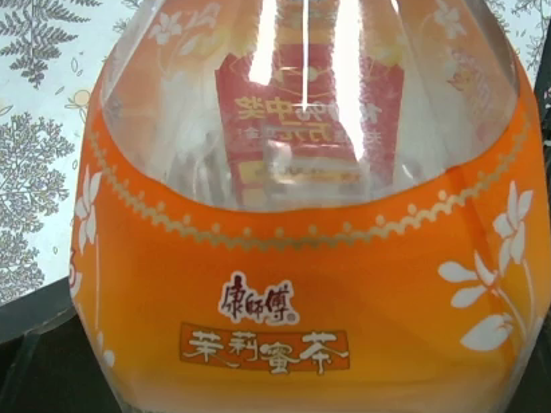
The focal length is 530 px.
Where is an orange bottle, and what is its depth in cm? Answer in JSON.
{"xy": [314, 274], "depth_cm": 6.2}
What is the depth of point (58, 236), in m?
0.300
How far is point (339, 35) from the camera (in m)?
0.069
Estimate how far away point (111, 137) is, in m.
0.071
